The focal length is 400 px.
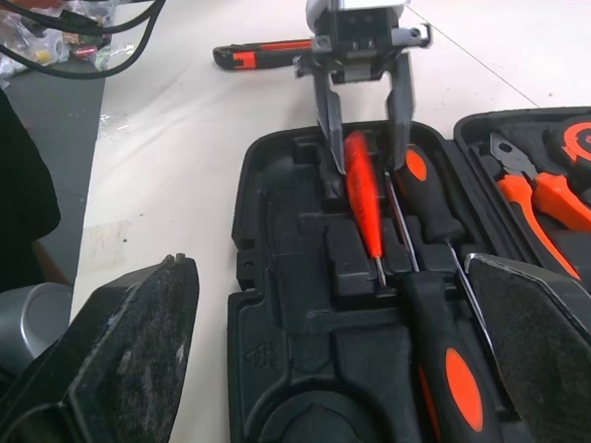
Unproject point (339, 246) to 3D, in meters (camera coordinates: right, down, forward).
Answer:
(0.024, 0.014, 0.222)

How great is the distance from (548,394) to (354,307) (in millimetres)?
141

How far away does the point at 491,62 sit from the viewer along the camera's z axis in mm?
412

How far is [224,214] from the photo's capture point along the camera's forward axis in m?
0.278

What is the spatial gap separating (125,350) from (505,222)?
0.214 m

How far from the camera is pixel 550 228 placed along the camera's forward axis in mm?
232

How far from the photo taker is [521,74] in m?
0.393

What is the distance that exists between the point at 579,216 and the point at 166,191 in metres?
0.275

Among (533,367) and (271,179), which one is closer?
(533,367)

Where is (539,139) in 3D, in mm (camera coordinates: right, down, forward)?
(175, -59, 279)

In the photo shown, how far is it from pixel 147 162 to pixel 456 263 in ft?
0.822

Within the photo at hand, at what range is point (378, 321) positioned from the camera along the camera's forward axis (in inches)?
7.78

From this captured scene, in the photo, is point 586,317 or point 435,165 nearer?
point 586,317

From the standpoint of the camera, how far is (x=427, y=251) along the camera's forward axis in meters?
0.215

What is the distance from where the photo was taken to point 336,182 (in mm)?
260

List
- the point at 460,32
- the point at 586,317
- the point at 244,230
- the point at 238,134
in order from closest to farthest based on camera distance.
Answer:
the point at 586,317 < the point at 244,230 < the point at 238,134 < the point at 460,32

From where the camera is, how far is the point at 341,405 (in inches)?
6.62

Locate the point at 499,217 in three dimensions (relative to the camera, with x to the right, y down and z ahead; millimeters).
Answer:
(116, -2, 221)

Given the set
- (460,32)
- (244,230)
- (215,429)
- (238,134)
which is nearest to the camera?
(215,429)

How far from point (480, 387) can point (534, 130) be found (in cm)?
21.0

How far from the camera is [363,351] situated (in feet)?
0.593

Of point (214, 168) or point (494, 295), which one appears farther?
point (214, 168)

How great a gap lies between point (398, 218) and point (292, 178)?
0.084 metres
